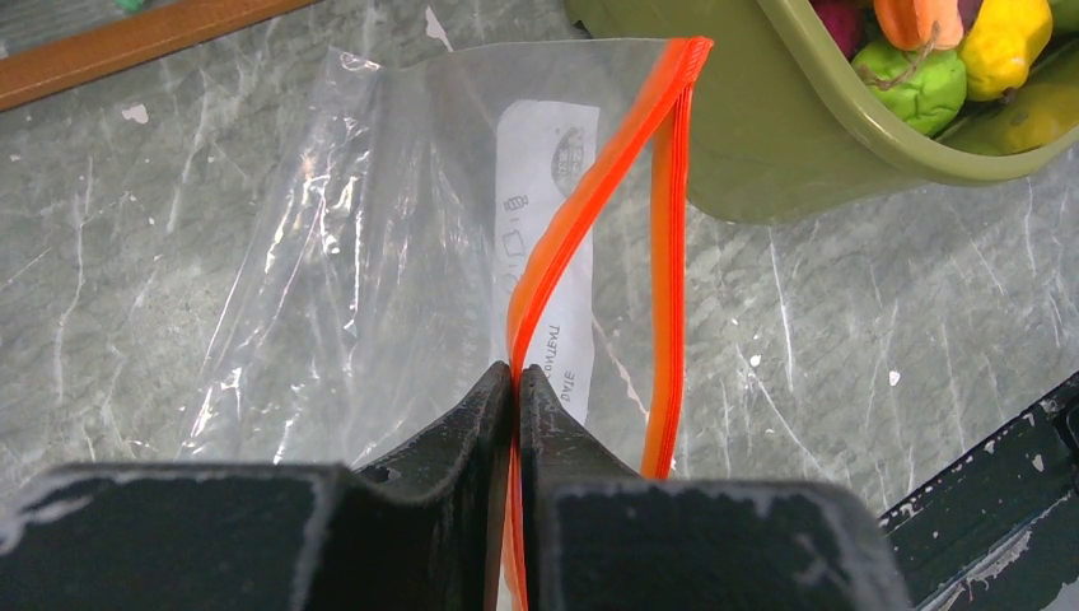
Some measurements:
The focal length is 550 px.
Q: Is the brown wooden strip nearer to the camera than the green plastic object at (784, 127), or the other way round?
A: That's the green plastic object.
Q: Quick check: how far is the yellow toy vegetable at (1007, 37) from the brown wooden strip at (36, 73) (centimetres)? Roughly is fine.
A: Roughly 52 cm in a straight line.
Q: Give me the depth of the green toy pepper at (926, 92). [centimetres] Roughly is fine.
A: 30 cm, roughly.
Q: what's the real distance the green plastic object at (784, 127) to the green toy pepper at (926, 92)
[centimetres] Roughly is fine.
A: It comes to 13 cm.
